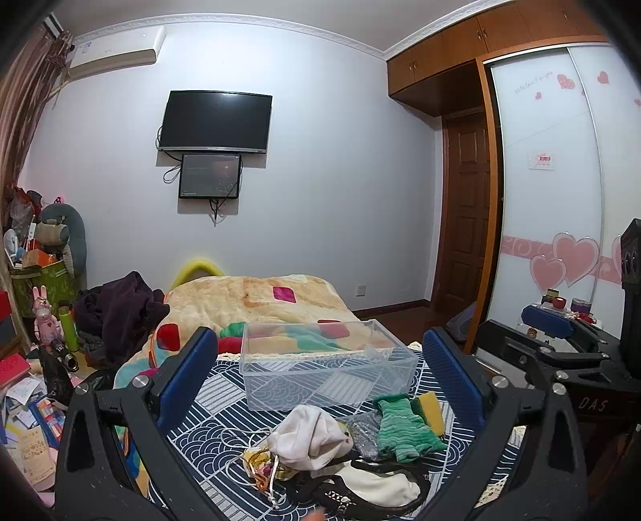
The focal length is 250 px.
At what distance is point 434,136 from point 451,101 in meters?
0.509

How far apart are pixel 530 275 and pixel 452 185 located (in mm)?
1391

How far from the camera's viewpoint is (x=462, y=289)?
2004 millimetres

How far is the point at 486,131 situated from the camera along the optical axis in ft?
5.277

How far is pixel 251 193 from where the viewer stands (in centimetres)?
157.4

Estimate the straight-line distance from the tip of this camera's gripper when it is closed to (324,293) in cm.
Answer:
89.4

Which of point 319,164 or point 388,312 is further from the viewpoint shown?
point 388,312

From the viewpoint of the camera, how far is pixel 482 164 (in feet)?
5.639

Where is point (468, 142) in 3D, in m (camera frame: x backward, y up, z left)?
(-1.828, 1.093, -1.378)

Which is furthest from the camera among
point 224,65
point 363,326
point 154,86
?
point 224,65

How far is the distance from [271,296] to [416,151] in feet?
6.613

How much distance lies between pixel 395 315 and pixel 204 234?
1.784m

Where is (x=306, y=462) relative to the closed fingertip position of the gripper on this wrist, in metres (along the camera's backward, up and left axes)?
(-0.046, -0.161, 0.014)

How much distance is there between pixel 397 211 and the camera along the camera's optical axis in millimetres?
2113

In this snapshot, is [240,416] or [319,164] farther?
[319,164]

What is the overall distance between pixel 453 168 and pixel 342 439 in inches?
97.43

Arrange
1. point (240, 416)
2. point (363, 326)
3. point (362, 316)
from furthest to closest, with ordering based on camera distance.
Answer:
point (362, 316), point (363, 326), point (240, 416)

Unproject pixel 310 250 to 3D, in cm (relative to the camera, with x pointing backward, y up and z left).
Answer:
(-183.6, 6.7, 8.2)

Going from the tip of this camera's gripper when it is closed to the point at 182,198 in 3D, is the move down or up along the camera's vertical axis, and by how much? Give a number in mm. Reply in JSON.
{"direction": "up", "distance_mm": 418}

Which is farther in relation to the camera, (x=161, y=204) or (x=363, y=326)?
(x=161, y=204)

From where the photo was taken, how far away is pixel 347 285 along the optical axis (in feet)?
6.678

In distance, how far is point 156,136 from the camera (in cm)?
121.4

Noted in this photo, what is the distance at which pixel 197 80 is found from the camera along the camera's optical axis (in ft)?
4.024

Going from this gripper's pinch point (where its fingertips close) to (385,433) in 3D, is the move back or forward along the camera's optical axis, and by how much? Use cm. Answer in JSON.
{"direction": "forward", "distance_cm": 8.3}

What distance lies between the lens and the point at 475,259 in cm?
186.7

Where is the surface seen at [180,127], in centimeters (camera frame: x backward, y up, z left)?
(-122.1, 83.9, 89.5)

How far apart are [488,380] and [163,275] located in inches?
69.30
